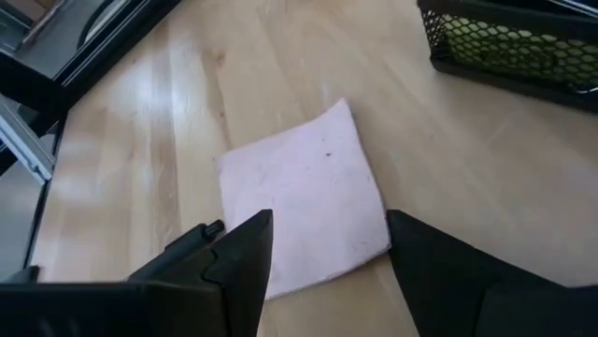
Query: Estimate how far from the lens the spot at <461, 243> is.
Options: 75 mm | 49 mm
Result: 75 mm
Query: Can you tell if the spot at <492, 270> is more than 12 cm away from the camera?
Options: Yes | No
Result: No
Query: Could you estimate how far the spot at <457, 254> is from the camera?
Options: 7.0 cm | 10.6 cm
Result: 7.0 cm
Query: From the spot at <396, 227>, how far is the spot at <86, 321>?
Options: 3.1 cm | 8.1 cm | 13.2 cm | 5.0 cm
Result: 8.1 cm
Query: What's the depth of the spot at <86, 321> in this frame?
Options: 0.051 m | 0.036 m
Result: 0.036 m
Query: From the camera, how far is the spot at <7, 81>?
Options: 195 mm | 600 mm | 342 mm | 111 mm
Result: 342 mm
